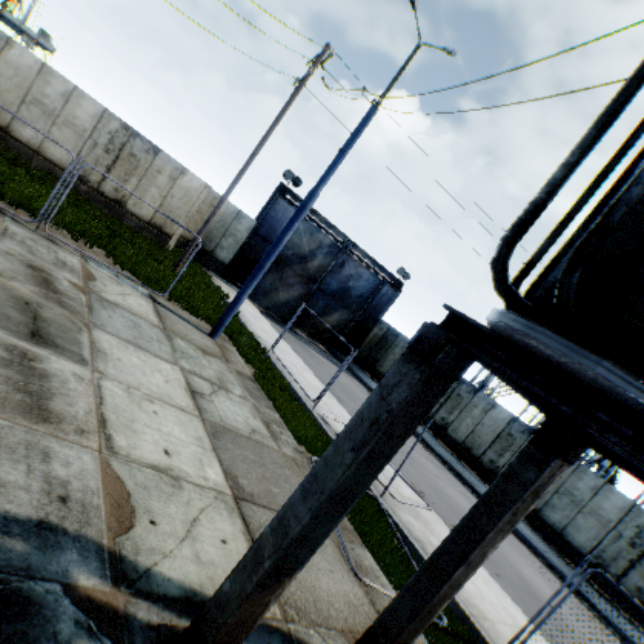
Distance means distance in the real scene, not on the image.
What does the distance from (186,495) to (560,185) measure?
211 inches

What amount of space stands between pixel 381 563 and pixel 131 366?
571 cm

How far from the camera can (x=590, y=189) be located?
3.91 metres

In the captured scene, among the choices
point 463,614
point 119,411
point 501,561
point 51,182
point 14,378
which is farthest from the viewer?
point 51,182

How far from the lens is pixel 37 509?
4293 mm

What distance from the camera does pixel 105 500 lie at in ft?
16.5

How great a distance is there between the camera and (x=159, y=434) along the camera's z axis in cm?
706

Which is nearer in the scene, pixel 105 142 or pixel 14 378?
pixel 14 378

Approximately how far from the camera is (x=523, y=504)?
16.3 ft

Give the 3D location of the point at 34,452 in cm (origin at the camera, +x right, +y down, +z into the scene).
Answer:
(-307, 139, 492)

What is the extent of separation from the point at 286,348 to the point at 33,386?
15.1 m

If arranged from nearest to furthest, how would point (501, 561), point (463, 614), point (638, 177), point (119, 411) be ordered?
1. point (638, 177)
2. point (119, 411)
3. point (463, 614)
4. point (501, 561)

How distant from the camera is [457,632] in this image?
26.4 feet

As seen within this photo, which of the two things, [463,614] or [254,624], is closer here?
[254,624]

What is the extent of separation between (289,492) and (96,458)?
148 inches

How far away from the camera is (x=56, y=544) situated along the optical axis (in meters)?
4.10

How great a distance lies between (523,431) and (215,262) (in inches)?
694

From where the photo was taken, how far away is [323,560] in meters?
7.10

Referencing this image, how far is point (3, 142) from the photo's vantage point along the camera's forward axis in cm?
1734

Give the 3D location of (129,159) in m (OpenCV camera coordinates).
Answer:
(-7.93, -6.62, 19.64)

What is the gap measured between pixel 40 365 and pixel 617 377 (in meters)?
6.71

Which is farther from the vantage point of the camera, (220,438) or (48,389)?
(220,438)

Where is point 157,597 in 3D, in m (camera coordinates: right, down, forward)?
(-1.55, 2.57, 4.38)
